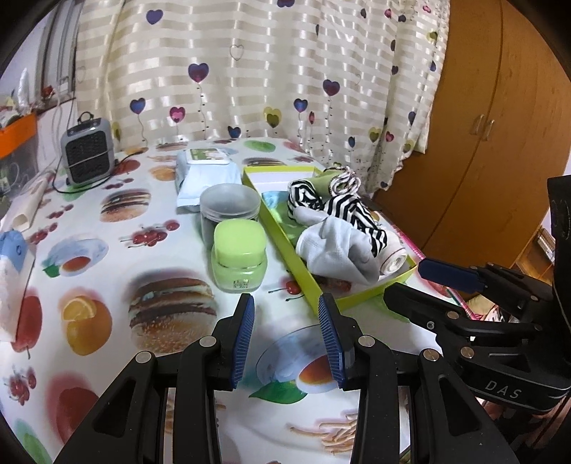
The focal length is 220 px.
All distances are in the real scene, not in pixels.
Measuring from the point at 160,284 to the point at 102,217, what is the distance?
18.2cm

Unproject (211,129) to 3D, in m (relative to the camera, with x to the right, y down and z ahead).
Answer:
(-0.230, -0.355, 0.595)

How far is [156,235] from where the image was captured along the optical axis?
25.4cm

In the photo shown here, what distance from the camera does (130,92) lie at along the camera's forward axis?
371mm

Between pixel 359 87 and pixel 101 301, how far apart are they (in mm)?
934

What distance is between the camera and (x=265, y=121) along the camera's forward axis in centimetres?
65.6

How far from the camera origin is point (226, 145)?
54.4 cm

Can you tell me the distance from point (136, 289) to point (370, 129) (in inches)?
37.81

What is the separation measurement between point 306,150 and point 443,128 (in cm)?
63.8

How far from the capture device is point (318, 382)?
161 mm

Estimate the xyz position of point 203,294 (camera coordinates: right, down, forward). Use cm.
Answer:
(-8.2, 5.3, 20.8)

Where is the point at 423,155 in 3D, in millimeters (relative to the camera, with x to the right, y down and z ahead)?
(640, -404, 812)

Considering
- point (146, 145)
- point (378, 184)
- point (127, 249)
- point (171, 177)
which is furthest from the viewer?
point (378, 184)

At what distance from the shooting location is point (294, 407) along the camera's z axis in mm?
141

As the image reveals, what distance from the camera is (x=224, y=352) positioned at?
0.243ft

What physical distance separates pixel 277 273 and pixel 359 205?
12.6 centimetres

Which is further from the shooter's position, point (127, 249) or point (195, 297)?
point (127, 249)

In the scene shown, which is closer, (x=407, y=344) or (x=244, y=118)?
(x=407, y=344)

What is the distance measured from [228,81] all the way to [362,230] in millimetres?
566

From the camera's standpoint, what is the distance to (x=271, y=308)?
0.698ft

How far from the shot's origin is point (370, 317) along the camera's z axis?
22.1 centimetres

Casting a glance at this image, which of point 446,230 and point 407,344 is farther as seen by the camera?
point 446,230

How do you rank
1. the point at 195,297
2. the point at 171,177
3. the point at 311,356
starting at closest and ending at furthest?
the point at 311,356
the point at 195,297
the point at 171,177
